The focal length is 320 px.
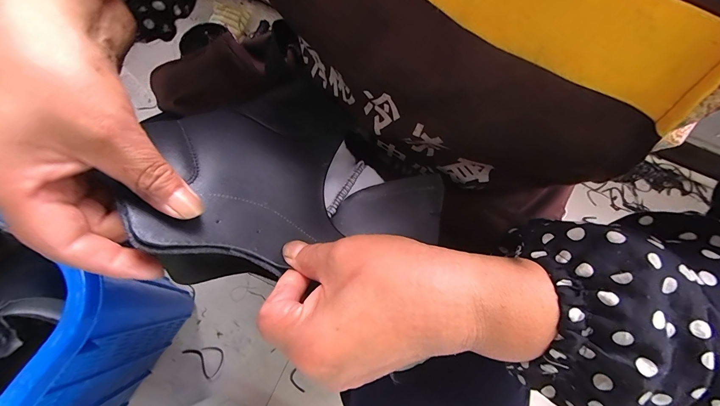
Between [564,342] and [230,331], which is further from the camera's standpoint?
[230,331]

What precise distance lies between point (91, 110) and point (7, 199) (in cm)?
5.0

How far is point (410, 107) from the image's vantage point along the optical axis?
0.712ft

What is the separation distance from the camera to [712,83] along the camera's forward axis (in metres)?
0.130

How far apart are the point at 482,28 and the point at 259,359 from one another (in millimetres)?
684

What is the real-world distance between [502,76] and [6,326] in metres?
0.613

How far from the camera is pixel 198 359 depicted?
648 millimetres

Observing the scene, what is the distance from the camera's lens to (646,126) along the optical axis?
0.512 feet

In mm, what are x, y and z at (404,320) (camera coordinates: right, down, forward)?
(20, 53, 143)

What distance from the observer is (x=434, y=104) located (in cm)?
19.8

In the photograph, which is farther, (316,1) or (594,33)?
(316,1)

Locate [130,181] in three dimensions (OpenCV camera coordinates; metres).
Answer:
(-0.117, -0.011, 0.162)

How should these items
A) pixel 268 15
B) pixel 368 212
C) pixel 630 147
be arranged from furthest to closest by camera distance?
1. pixel 268 15
2. pixel 368 212
3. pixel 630 147

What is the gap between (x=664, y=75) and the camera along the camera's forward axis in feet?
0.464

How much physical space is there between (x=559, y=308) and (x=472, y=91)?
118 millimetres

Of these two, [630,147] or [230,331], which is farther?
[230,331]

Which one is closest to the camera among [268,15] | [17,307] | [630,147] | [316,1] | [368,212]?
[630,147]

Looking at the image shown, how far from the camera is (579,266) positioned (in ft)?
0.500

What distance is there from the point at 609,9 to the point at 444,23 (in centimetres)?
7.0

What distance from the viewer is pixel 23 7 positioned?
14.5cm

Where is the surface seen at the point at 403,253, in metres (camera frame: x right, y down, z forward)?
(0.021, 0.025, 0.155)

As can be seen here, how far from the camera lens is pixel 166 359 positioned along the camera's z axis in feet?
2.088

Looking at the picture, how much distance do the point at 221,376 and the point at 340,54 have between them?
65.6 cm
